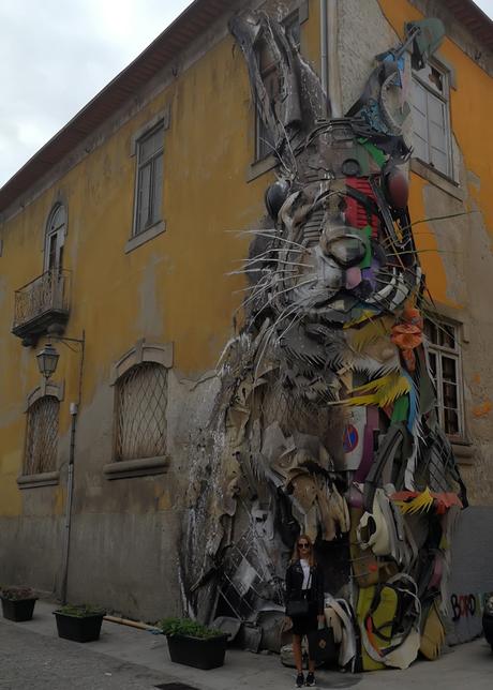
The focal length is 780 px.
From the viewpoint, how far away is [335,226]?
369 inches

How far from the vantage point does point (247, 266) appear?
1078 centimetres

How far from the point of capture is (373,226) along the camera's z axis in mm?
9562

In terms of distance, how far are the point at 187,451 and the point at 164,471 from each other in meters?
0.66

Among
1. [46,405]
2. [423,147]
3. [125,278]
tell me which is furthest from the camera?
[46,405]

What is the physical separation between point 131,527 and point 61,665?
359 centimetres

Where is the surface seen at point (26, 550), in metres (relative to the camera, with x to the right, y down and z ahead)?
(-4.42, 4.12, 15.65)

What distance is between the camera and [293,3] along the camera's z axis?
35.8ft

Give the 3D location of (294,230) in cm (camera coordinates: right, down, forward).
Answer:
(60, -143, 979)

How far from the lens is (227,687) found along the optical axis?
25.9 ft

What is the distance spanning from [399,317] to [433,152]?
3.52m

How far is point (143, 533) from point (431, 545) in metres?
4.71

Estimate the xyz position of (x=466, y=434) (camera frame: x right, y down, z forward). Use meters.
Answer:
(3.10, 1.26, 10.98)

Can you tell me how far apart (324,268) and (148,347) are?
14.2ft

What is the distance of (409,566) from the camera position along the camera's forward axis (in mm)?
8969

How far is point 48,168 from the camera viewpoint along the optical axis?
17.6 metres

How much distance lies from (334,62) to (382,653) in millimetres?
7121

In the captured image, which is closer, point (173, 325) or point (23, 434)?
point (173, 325)

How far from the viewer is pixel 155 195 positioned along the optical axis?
13.8 meters

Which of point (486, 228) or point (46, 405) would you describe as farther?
point (46, 405)

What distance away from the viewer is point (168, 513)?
455 inches

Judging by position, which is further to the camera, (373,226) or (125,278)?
(125,278)

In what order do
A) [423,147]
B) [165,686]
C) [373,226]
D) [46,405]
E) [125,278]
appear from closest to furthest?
1. [165,686]
2. [373,226]
3. [423,147]
4. [125,278]
5. [46,405]
